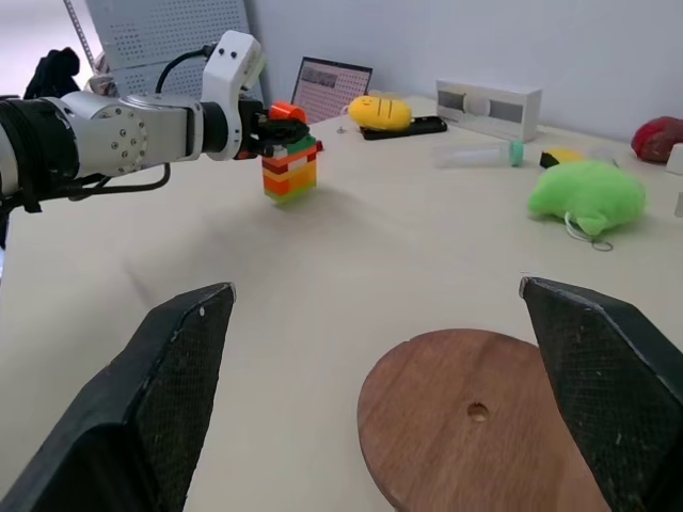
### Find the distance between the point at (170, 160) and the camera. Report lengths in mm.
About 386 millimeters

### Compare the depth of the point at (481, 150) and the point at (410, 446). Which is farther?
The point at (481, 150)

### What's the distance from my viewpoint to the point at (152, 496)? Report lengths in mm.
About 61 millimeters

